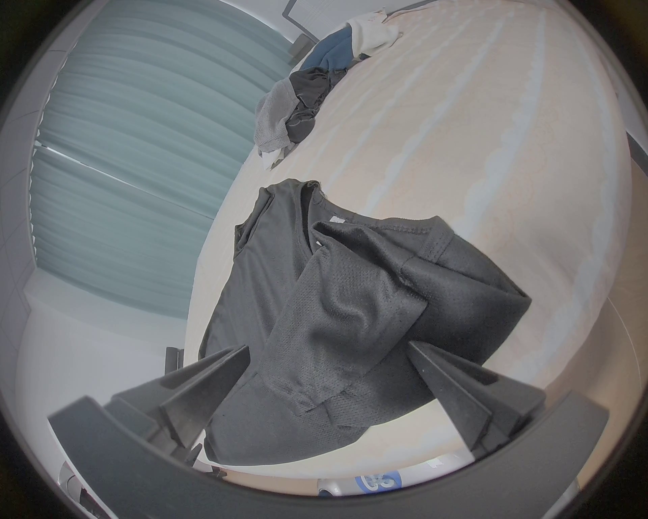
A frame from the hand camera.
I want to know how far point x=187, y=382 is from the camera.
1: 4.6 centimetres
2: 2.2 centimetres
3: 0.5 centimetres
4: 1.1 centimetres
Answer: 1
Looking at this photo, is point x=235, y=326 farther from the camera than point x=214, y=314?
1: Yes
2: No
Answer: 2
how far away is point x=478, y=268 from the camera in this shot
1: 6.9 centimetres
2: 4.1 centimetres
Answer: 1
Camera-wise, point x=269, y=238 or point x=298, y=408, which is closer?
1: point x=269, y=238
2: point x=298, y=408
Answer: 2
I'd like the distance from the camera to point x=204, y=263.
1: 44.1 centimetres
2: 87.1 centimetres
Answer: 2
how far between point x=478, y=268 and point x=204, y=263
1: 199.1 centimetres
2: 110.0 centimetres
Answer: 2
